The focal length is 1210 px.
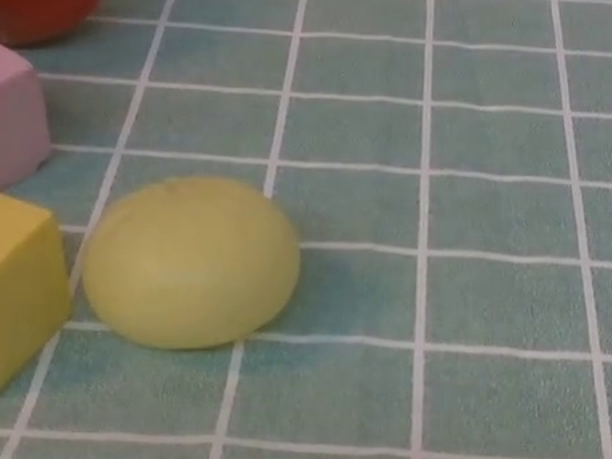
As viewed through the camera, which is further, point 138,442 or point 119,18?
point 119,18

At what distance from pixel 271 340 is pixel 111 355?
4.2cm

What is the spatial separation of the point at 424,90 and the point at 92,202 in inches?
4.97

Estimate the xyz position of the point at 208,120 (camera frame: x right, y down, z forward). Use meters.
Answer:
(-0.032, -0.036, 0.415)

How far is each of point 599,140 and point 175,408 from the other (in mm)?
183

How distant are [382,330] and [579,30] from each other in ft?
0.627

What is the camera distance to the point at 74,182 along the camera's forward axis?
385 mm

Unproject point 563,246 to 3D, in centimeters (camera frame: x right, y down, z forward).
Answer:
(7.8, 0.5, 36.2)

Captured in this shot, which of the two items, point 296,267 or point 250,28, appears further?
point 250,28

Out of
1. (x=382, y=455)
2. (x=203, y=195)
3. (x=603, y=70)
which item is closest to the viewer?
(x=382, y=455)

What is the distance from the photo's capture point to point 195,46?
1.486 feet

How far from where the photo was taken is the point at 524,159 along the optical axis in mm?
398

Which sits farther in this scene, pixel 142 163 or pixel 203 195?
pixel 142 163

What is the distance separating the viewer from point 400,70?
443 mm

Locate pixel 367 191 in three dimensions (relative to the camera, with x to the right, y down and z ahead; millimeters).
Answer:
(19, -12, 383)

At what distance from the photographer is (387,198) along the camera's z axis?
381mm

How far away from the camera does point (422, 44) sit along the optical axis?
0.458 m

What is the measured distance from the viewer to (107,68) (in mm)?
439

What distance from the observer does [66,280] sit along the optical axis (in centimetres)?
32.6

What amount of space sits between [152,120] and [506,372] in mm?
160

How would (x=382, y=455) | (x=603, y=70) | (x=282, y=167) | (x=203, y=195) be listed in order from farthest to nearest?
(x=603, y=70), (x=282, y=167), (x=203, y=195), (x=382, y=455)

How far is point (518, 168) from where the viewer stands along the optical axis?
1.292 feet

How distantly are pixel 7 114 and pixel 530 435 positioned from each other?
0.179 metres
